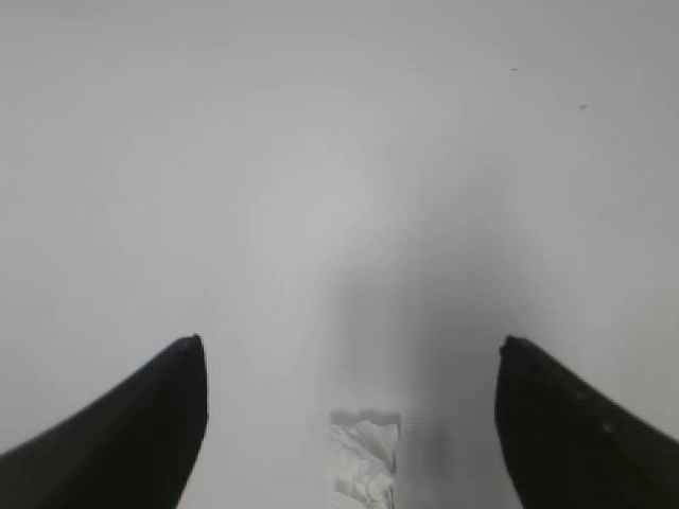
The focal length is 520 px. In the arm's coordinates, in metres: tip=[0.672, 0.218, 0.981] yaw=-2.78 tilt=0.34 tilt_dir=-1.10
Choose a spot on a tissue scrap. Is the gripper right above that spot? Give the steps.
Tissue scrap: pixel (362, 450)
Spot straight below the gripper: (359, 283)
Error right in the picture ≈ 0.003 m
Error up in the picture ≈ -0.106 m
Picture right, in the arm's axes = (cos(yaw), sin(yaw)) = (cos(-2.78), sin(-2.78)) = (-0.935, -0.354)
Picture up, in the arm's axes = (-sin(yaw), cos(yaw)) = (0.354, -0.935)
Move = error right * picture right + error up * picture up = 0.003 * (-0.935, -0.354) + (-0.106) * (0.354, -0.935) = (-0.040, 0.098) m
New position = tip + move = (0.672, 0.218) + (-0.040, 0.098) = (0.632, 0.316) m
Length of the move = sqrt((-0.040)^2 + 0.098^2) = 0.106 m
Lined up (within 0.02 m)? 0.106 >= 0.02, so no
